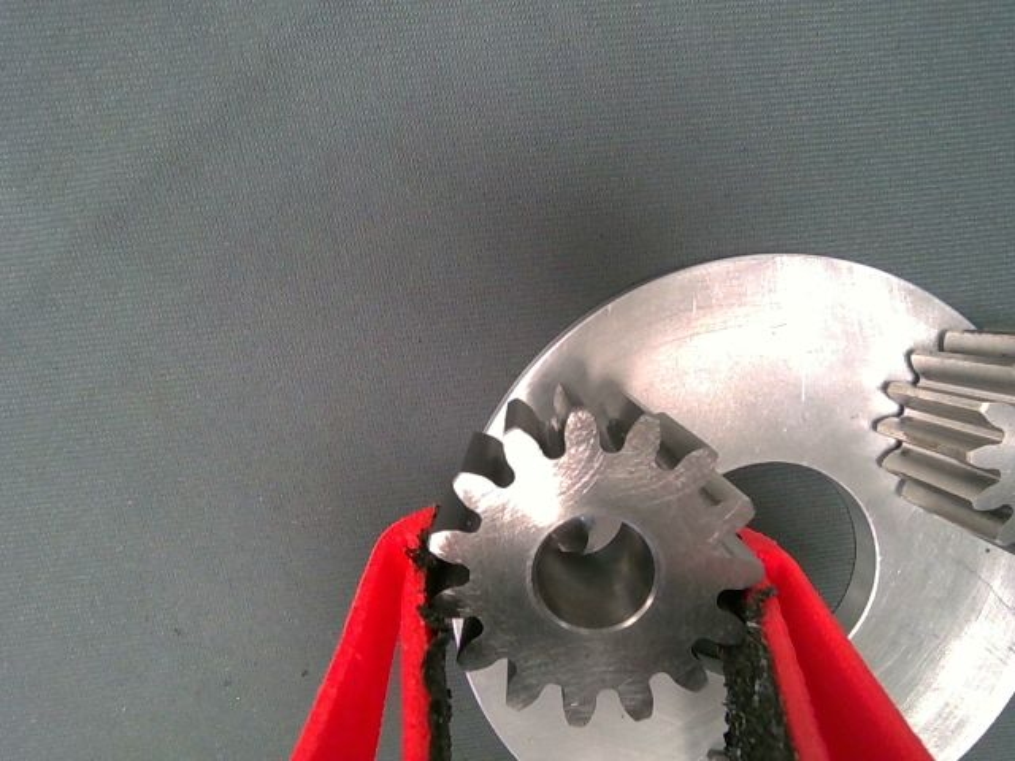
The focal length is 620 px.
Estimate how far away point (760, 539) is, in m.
0.084
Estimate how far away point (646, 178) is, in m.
0.122
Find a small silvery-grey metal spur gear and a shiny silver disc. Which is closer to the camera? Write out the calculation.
Small silvery-grey metal spur gear: at (605, 550), depth ≈ 9.4 cm
Shiny silver disc: at (773, 352), depth ≈ 12.2 cm
Comparison: 9.4 < 12.2
Closer to the camera: small silvery-grey metal spur gear
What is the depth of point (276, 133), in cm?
11.6
